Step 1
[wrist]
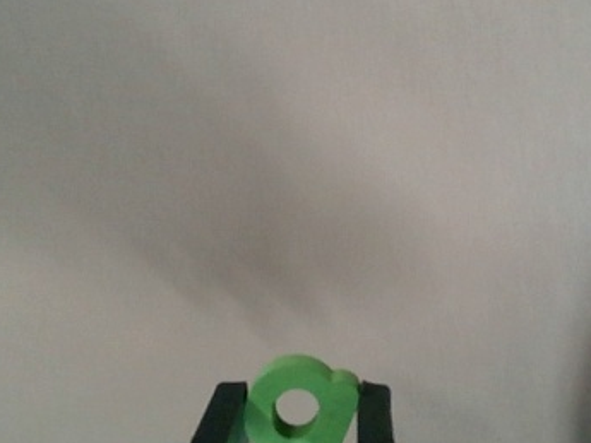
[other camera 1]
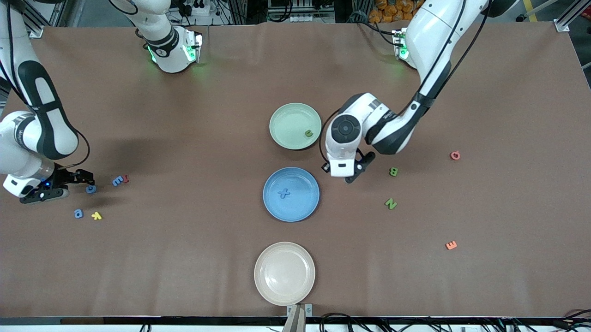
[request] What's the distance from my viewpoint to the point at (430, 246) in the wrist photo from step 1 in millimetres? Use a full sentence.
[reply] As far as I can tell, the point at (430, 246) in the wrist photo from step 1 is 198 millimeters from the camera.
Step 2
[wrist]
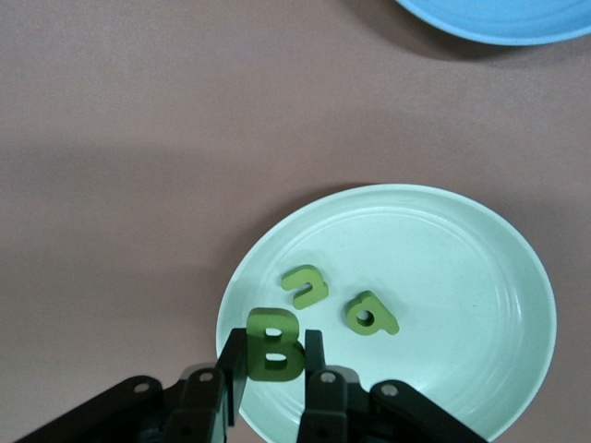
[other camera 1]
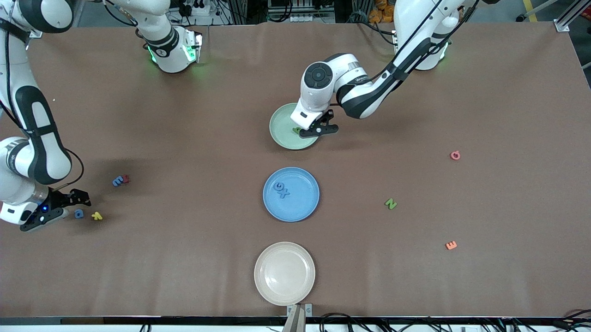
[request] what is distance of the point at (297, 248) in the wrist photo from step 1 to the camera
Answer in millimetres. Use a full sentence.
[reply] The depth of the point at (297, 248) in the wrist photo from step 1 is 207 millimeters.
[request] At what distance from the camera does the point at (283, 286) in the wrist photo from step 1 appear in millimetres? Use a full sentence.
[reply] The point at (283, 286) in the wrist photo from step 1 is at a depth of 211 millimeters.
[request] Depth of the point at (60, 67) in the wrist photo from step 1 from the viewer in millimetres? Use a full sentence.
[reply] The distance from the camera to the point at (60, 67) in the wrist photo from step 1 is 209 millimeters.
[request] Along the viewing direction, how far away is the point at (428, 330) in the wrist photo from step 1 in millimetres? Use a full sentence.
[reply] Along the camera's viewing axis, the point at (428, 330) in the wrist photo from step 1 is 205 millimeters out.
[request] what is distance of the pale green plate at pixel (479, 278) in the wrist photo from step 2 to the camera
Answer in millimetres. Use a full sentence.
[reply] The distance from the camera to the pale green plate at pixel (479, 278) in the wrist photo from step 2 is 216 millimeters.
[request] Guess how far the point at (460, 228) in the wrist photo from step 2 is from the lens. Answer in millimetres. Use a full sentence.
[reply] The point at (460, 228) in the wrist photo from step 2 is at a depth of 204 millimeters.
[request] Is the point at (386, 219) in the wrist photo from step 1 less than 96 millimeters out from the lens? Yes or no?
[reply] No
